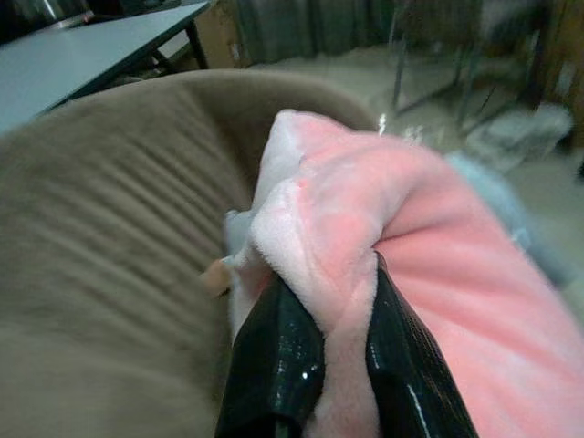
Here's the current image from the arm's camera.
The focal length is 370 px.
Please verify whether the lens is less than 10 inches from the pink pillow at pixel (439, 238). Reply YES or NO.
YES

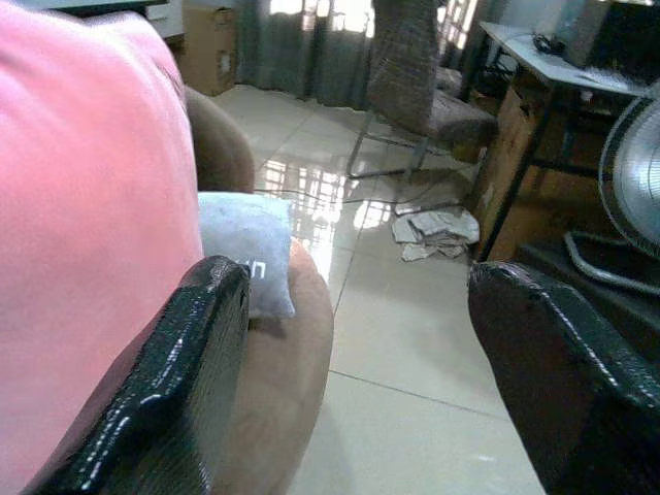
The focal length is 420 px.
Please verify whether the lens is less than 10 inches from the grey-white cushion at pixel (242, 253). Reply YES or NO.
NO

